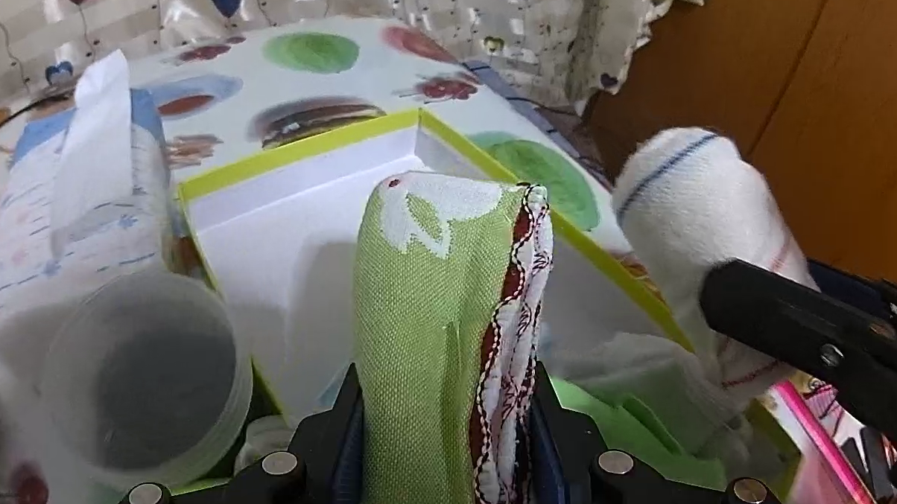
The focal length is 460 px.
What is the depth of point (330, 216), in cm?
24.1
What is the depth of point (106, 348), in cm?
11.0
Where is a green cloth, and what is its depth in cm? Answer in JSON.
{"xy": [442, 249], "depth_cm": 11.7}
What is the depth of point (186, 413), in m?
0.105
